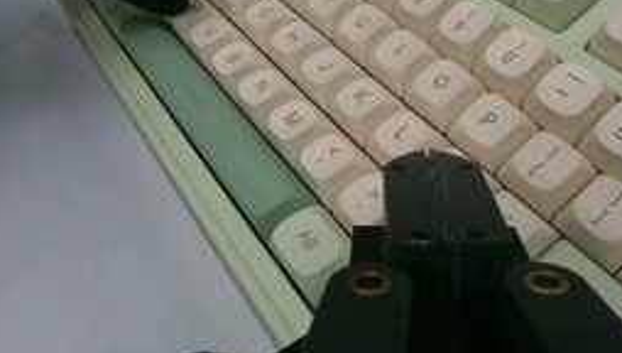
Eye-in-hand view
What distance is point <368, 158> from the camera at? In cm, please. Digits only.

14.7

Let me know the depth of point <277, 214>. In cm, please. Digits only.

14.4

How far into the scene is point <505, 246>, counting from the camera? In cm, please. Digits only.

7.0

